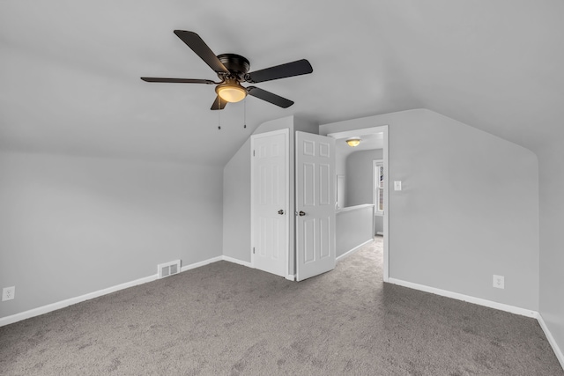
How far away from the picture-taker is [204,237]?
4180 mm

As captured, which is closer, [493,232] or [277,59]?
[277,59]

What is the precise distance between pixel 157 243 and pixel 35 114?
2021 millimetres

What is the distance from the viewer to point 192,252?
3994mm

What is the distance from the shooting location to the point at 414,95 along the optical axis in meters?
2.65

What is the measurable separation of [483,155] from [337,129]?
1.80m

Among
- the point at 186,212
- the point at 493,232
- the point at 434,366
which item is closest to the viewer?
the point at 434,366

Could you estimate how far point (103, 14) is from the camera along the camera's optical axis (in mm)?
1534

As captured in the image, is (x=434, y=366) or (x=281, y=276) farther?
(x=281, y=276)

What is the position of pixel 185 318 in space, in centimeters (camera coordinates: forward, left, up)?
(249, 96, -130)

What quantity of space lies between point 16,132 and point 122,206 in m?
1.26

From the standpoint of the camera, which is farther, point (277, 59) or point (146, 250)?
point (146, 250)

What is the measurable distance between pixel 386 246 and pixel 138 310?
304cm

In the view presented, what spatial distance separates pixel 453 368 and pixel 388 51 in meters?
2.34

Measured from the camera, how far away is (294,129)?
3.51 m

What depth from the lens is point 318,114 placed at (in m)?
3.42

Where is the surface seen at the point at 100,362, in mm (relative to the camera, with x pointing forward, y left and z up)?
(1863, 1351, -1302)

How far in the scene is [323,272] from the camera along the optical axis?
3711 millimetres

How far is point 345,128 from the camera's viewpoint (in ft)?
12.2

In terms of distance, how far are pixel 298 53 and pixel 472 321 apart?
9.59 feet

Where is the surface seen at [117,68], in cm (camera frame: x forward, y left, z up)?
(205, 135, 99)

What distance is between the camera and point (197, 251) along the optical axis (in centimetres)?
407

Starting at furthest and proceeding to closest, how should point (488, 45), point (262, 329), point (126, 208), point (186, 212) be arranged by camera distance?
point (186, 212) > point (126, 208) > point (262, 329) > point (488, 45)
